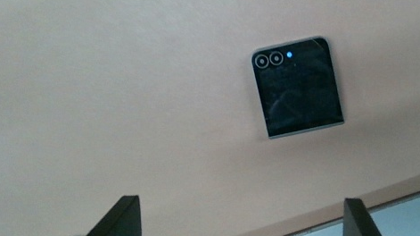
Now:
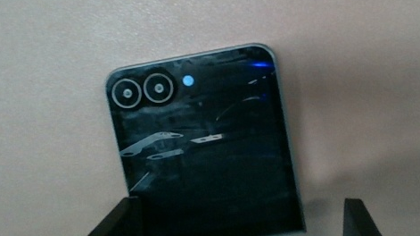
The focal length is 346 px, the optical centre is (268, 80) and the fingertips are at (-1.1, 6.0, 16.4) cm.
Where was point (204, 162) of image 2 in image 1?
[298, 92]
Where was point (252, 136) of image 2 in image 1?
[319, 78]
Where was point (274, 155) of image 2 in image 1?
[329, 86]
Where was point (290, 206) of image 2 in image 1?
[337, 110]
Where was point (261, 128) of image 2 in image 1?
[323, 75]
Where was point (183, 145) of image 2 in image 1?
[287, 84]
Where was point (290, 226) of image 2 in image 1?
[336, 120]
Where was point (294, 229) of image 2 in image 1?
[338, 121]
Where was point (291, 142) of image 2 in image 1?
[337, 83]
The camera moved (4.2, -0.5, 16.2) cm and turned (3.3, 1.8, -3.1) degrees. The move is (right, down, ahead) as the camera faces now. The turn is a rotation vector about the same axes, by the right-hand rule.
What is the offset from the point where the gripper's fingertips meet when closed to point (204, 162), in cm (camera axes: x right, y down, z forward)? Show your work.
Match in image 1: (298, 92)
Lens distortion: small
Corrected for the turn = (298, 92) rotated by (-3.3, -1.8, 3.1) degrees = (286, 113)
Shift in x = 286 - 204 = 82 px
Pixels from centre = 286 - 268 = 18 px
Depth = (focal length * move right - pixels from centre * move ahead) / shift = (346 * 4.2 - 18 * 16.2) / 82 = (1453.2 - 291.6) / 82 = 1161.6 / 82 = 14.2 cm
Right of the camera = (x - centre x) * depth / focal length = (204 - 268) * 14.2 / 346 = -2.6 cm
Down from the camera = (y - centre y) * depth / focal length = (162 - 80) * 14.2 / 346 = 3.4 cm
From the fingertips = (right, down, depth) - fingertips = (-2.6, 3.4, 14.2) - (-1.1, 6.0, 16.4) = (-1.5, -2.6, -2.2) cm
Between the fingers? no
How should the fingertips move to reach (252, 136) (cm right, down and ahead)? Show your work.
Match in image 1: (319, 78)
Lens distortion: small
Corrected for the turn = (319, 78) rotated by (-3.3, -1.8, 3.1) degrees = (308, 100)
Shift in x = 308 - 252 = 56 px
Pixels from centre = 308 - 268 = 40 px
Depth = (focal length * move right - pixels from centre * move ahead) / shift = (346 * 4.2 - 40 * 16.2) / 56 = (1453.2 - 648) / 56 = 805.2 / 56 = 14.4 cm
Right of the camera = (x - centre x) * depth / focal length = (252 - 268) * 14.4 / 346 = -0.7 cm
Down from the camera = (y - centre y) * depth / focal length = (136 - 80) * 14.4 / 346 = 2.3 cm
From the fingertips = (right, down, depth) - fingertips = (-0.7, 2.3, 14.4) - (-1.1, 6.0, 16.4) = (0.4, -3.7, -2.0) cm
Between the fingers? no
